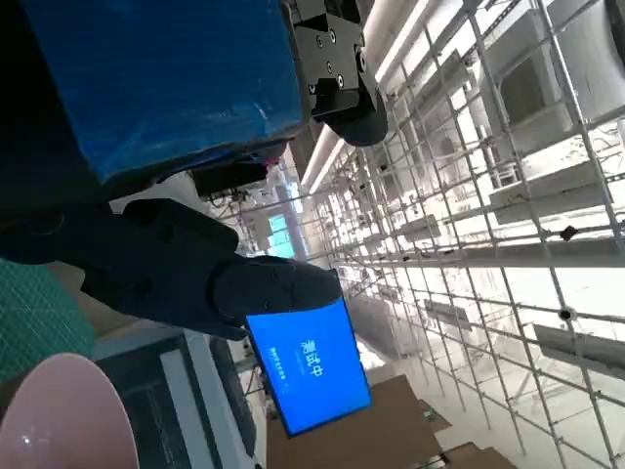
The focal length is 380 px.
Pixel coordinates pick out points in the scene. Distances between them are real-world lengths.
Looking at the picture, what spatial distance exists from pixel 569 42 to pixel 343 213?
3.816 metres

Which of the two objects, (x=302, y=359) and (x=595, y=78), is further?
(x=595, y=78)

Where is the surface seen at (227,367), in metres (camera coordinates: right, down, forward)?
(-0.269, 0.417, 1.219)

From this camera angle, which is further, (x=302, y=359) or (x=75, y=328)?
(x=302, y=359)

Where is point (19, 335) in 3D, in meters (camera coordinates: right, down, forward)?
(-0.308, 0.104, 0.399)

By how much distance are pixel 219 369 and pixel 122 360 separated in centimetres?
46.2

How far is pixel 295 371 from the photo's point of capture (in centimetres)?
132.9

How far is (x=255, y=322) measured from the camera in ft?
4.271

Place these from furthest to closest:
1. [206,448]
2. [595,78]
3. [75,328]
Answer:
[595,78], [206,448], [75,328]

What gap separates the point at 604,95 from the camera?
2322 mm

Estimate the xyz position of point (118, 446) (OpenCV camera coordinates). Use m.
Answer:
(-0.197, 0.214, 0.388)

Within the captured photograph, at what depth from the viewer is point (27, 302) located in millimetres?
429

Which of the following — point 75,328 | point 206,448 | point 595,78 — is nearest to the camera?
point 75,328

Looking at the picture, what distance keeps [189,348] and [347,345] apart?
55.1cm

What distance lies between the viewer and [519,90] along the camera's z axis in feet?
9.369

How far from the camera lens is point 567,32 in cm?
239.1

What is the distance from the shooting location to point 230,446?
1090 mm

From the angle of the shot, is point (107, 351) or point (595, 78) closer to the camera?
point (107, 351)

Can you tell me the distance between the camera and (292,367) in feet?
4.355

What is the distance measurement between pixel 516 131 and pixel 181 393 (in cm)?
303.8

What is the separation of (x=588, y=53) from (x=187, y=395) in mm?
2881

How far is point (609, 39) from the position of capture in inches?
88.90

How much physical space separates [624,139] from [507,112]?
2.935 ft
